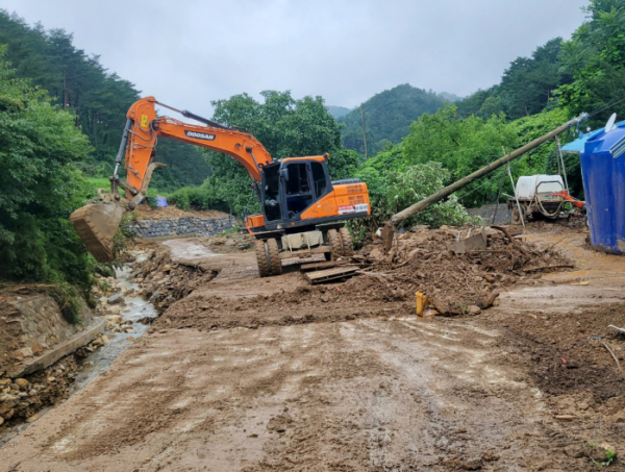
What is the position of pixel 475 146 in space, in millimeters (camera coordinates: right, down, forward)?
(8908, -4895, 25219)

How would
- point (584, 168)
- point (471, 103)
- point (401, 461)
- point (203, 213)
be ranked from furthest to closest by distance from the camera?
point (471, 103) > point (203, 213) > point (584, 168) > point (401, 461)

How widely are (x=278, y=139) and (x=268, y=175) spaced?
36.2 ft

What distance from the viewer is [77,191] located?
10.7m

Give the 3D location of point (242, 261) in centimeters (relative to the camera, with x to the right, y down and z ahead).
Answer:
(-248, 88, 1630)

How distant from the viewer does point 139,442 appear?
3.67m

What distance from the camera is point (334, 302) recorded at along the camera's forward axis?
28.0ft

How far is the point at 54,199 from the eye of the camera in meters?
9.52

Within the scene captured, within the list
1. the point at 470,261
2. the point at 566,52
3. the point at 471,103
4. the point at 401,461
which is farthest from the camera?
the point at 471,103

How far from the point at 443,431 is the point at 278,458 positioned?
122 cm

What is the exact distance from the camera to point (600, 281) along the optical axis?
823cm

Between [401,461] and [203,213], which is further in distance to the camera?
[203,213]

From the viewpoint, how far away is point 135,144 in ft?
35.1

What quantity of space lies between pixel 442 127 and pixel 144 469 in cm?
2743

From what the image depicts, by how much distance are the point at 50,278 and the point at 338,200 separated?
696 cm

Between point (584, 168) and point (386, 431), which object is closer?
point (386, 431)

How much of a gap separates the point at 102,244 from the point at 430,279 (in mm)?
6053

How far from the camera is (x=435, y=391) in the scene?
4.20 m

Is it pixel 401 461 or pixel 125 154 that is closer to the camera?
pixel 401 461

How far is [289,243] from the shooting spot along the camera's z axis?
1189cm

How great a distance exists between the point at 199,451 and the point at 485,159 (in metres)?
24.5

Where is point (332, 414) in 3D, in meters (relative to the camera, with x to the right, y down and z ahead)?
(0.17, 1.48, 3.85)

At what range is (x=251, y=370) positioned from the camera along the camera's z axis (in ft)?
17.1
